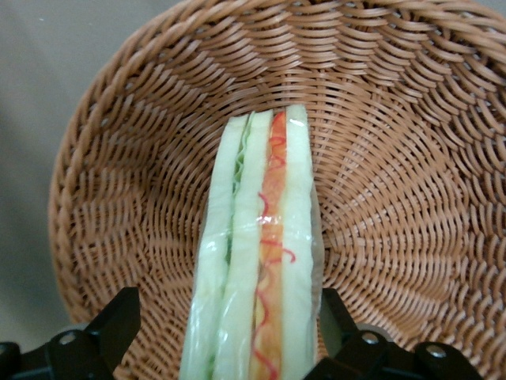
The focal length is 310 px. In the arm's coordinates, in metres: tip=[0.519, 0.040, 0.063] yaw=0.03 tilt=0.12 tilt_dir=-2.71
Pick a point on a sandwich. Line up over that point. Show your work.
Sandwich: pixel (258, 261)
Where the gripper would land: (232, 292)
Error right in the picture ≈ 0.017 m
Error up in the picture ≈ 0.031 m
Picture right, in the arm's axes = (cos(yaw), sin(yaw)) = (cos(0.03), sin(0.03)) = (1.000, 0.030)
Picture up, in the arm's axes = (-sin(yaw), cos(yaw)) = (-0.030, 1.000)
Move = error right × picture right + error up × picture up = 0.017 × (1.000, 0.030) + 0.031 × (-0.030, 1.000) = (0.016, 0.032) m
Goal = tip + move = (0.519, 0.040) + (0.016, 0.032) = (0.535, 0.072) m
Length of the move = √(0.016² + 0.032²) = 0.036 m
Lined up already (within 0.02 m)? 0.036 ≥ 0.02, so no
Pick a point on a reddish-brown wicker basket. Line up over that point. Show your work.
Reddish-brown wicker basket: pixel (410, 158)
Where the gripper would land: (232, 292)
Error right in the picture ≈ 0.102 m
Error up in the picture ≈ 0.067 m
Picture right, in the arm's axes = (cos(yaw), sin(yaw)) = (cos(0.03), sin(0.03)) = (1.000, 0.030)
Picture up, in the arm's axes = (-sin(yaw), cos(yaw)) = (-0.030, 1.000)
Move = error right × picture right + error up × picture up = 0.102 × (1.000, 0.030) + 0.067 × (-0.030, 1.000) = (0.100, 0.070) m
Goal = tip + move = (0.519, 0.040) + (0.100, 0.070) = (0.619, 0.110) m
Length of the move = √(0.100² + 0.070²) = 0.122 m
Lined up already (within 0.02 m)? 0.122 ≥ 0.02, so no
